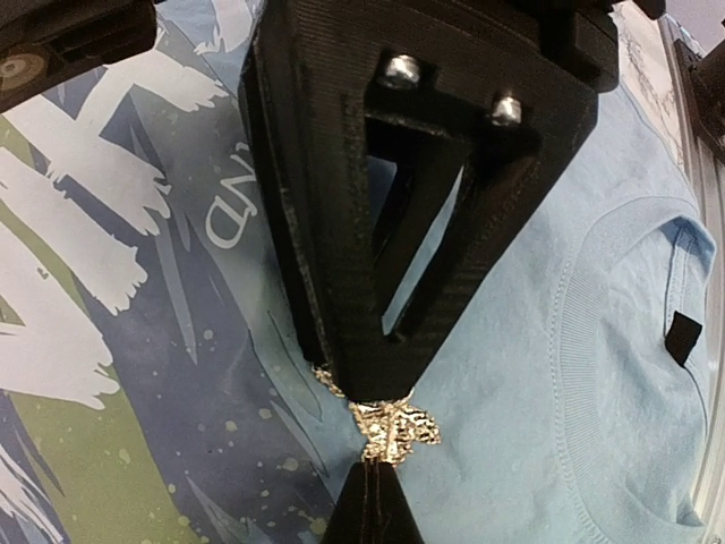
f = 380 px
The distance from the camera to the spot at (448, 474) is 0.103 meters.
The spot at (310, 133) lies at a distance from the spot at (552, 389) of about 0.113 meters.
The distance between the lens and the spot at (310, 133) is 0.049 meters.
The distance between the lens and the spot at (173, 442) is 0.091 meters.
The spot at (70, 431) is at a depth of 0.084 meters.
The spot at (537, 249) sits 0.132 meters from the camera.
